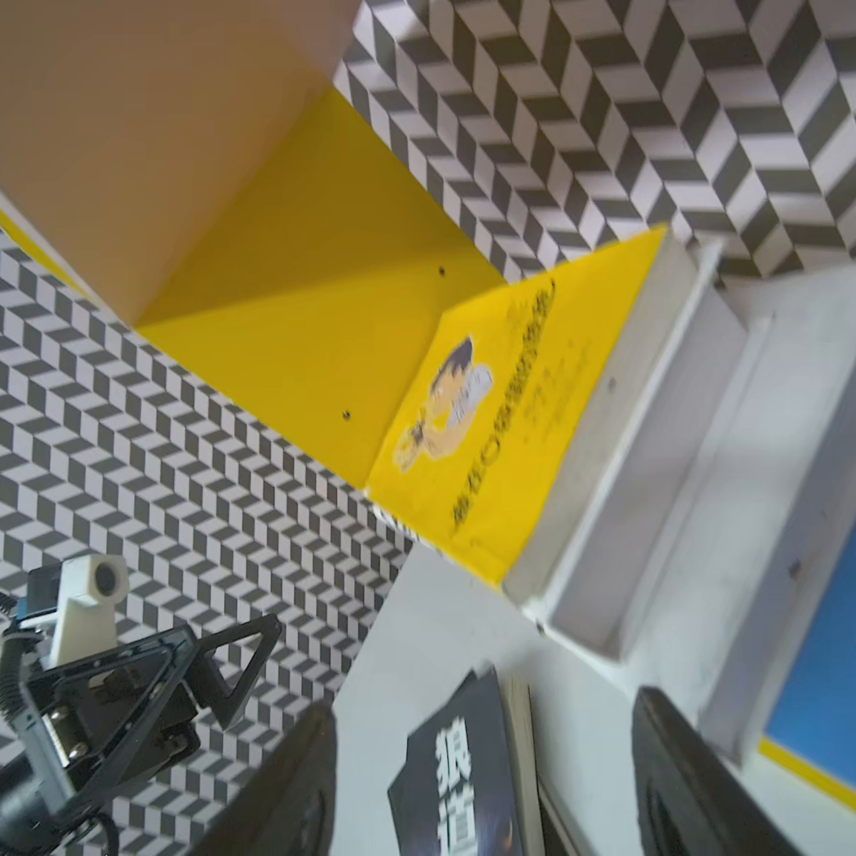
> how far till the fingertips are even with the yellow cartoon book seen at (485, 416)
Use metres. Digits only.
0.153
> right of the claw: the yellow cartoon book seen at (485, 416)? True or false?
True
